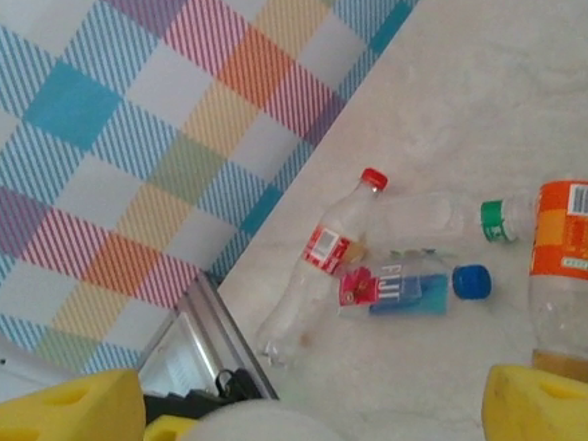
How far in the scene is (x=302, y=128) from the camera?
80.9 cm

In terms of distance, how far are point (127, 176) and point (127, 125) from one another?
7.3cm

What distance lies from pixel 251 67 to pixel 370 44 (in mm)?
197

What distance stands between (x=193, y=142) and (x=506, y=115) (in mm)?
416

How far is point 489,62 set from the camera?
1.919ft

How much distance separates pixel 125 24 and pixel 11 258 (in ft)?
1.122

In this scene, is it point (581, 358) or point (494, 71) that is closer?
point (581, 358)

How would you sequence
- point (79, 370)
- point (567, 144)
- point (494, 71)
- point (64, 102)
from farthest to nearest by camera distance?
point (79, 370) → point (64, 102) → point (494, 71) → point (567, 144)

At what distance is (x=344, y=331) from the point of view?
585mm

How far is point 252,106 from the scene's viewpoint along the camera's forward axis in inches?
29.72

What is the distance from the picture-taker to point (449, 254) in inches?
19.36

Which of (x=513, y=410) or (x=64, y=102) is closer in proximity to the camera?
(x=513, y=410)

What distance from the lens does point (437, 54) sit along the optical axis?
0.653m

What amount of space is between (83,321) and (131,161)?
0.262 metres

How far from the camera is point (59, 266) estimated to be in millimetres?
739

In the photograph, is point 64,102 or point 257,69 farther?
point 257,69

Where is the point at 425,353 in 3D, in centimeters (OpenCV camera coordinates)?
(12.5, 12.5, 50.3)

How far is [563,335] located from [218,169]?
52.3cm

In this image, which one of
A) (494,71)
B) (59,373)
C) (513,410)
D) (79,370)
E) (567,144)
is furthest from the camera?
(79,370)

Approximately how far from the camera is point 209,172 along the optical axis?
2.539ft

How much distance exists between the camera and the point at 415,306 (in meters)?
0.499

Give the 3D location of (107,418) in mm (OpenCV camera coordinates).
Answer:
(-28, 30, 81)

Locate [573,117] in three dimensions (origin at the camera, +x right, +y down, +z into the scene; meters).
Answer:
(0.264, -0.097, 0.485)
